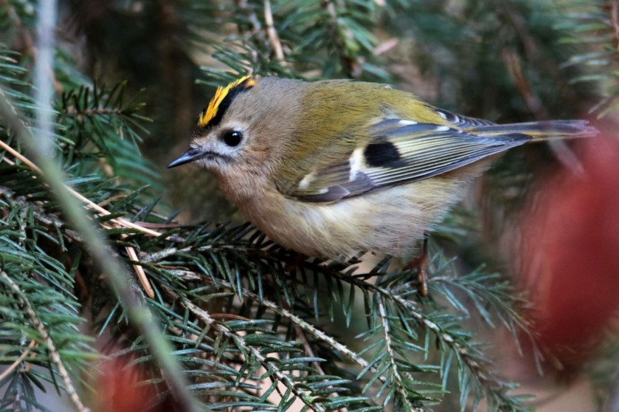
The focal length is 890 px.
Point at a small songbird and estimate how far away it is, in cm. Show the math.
Position in the image: (348, 160)
Edges: (174, 160), (592, 134)
Size in the image = sqrt((592 - 174)^2 + (160 - 134)^2) = 419 px
Real size: about 8.4 cm
Depth = focal length * real size / size in the image = 890 * 8.4 / 419 = 17.8 cm
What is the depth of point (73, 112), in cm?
15.2
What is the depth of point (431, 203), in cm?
17.5
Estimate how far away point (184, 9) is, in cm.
18.8
